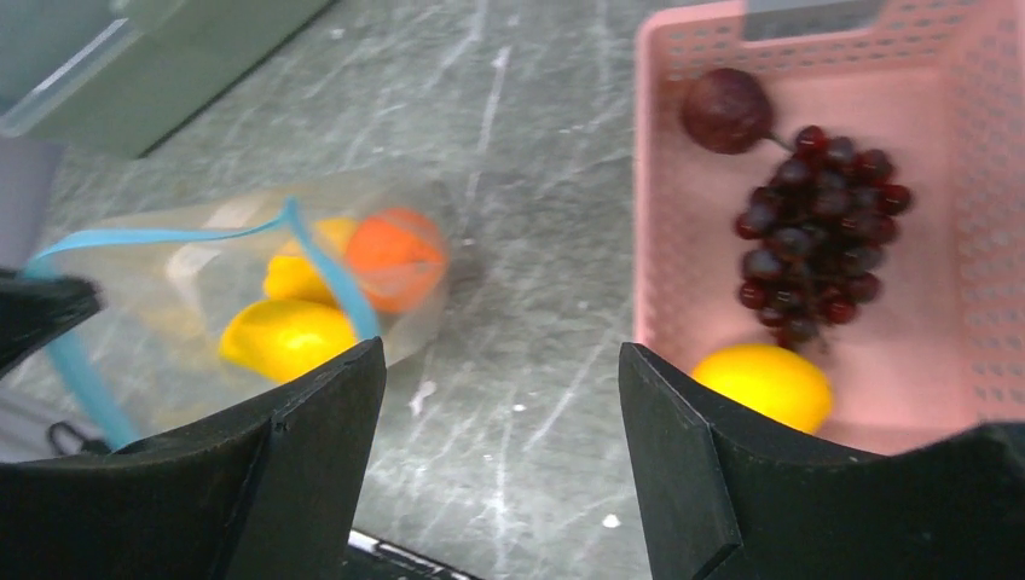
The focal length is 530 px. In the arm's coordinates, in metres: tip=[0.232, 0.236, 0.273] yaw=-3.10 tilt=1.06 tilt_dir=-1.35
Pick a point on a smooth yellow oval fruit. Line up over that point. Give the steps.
Smooth yellow oval fruit: pixel (763, 375)
Spot straight below the gripper: (622, 366)
Error right in the image ≈ 0.092 m
Error up in the image ≈ -0.007 m
Image right, in the arm's axes = (cos(yaw), sin(yaw)) = (cos(-3.10), sin(-3.10)) = (-0.999, -0.042)
Image up, in the arm's axes = (-sin(yaw), cos(yaw)) = (0.042, -0.999)
Move = error right * image right + error up * image up = 0.092 * (-0.999, -0.042) + (-0.007) * (0.042, -0.999) = (-0.092, 0.003) m
Target = tip + move = (0.232, 0.236) + (-0.092, 0.003) = (0.140, 0.239) m
Distance to move = sqrt((-0.092)^2 + 0.003^2) = 0.092 m
Lined up already (within 0.02 m)? 0.092 >= 0.02, so no
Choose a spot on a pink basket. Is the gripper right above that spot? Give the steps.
Pink basket: pixel (905, 83)
Spot straight below the gripper: (622, 366)
Error right in the image ≈ 0.204 m
Error up in the image ≈ 0.197 m
Image right, in the arm's axes = (cos(yaw), sin(yaw)) = (cos(-3.10), sin(-3.10)) = (-0.999, -0.042)
Image up, in the arm's axes = (-sin(yaw), cos(yaw)) = (0.042, -0.999)
Move = error right * image right + error up * image up = 0.204 * (-0.999, -0.042) + 0.197 * (0.042, -0.999) = (-0.196, -0.205) m
Target = tip + move = (0.232, 0.236) + (-0.196, -0.205) = (0.036, 0.031) m
Distance to move = sqrt((-0.196)^2 + (-0.205)^2) = 0.284 m
Lined up (within 0.02 m)? 0.284 >= 0.02, so no
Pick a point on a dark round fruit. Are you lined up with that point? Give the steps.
Dark round fruit: pixel (752, 295)
Spot straight below the gripper: (622, 366)
Error right in the image ≈ 0.091 m
Error up in the image ≈ 0.046 m
Image right, in the arm's axes = (cos(yaw), sin(yaw)) = (cos(-3.10), sin(-3.10)) = (-0.999, -0.042)
Image up, in the arm's axes = (-sin(yaw), cos(yaw)) = (0.042, -0.999)
Move = error right * image right + error up * image up = 0.091 * (-0.999, -0.042) + 0.046 * (0.042, -0.999) = (-0.089, -0.050) m
Target = tip + move = (0.232, 0.236) + (-0.089, -0.050) = (0.143, 0.186) m
Distance to move = sqrt((-0.089)^2 + (-0.050)^2) = 0.102 m
Lined up (within 0.02 m)? 0.102 >= 0.02, so no
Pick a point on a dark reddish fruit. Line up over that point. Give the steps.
Dark reddish fruit: pixel (728, 117)
Spot straight below the gripper: (622, 366)
Error right in the image ≈ 0.082 m
Error up in the image ≈ 0.164 m
Image right, in the arm's axes = (cos(yaw), sin(yaw)) = (cos(-3.10), sin(-3.10)) = (-0.999, -0.042)
Image up, in the arm's axes = (-sin(yaw), cos(yaw)) = (0.042, -0.999)
Move = error right * image right + error up * image up = 0.082 * (-0.999, -0.042) + 0.164 * (0.042, -0.999) = (-0.075, -0.167) m
Target = tip + move = (0.232, 0.236) + (-0.075, -0.167) = (0.157, 0.069) m
Distance to move = sqrt((-0.075)^2 + (-0.167)^2) = 0.183 m
Lined up already (within 0.02 m)? 0.183 >= 0.02, so no
